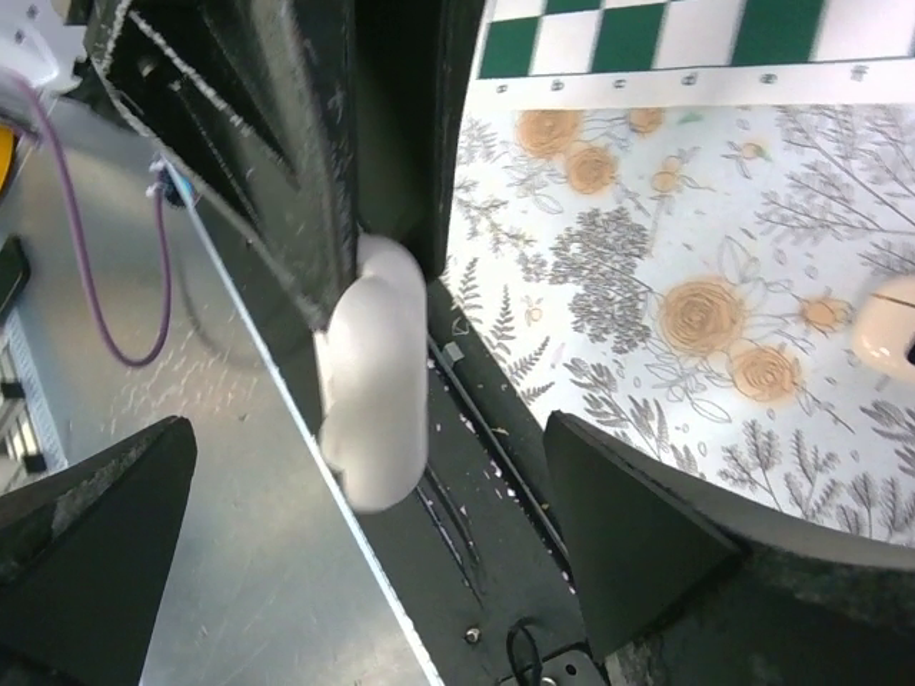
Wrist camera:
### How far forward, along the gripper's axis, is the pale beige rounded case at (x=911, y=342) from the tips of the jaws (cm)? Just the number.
8.7

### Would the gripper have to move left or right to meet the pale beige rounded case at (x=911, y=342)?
right

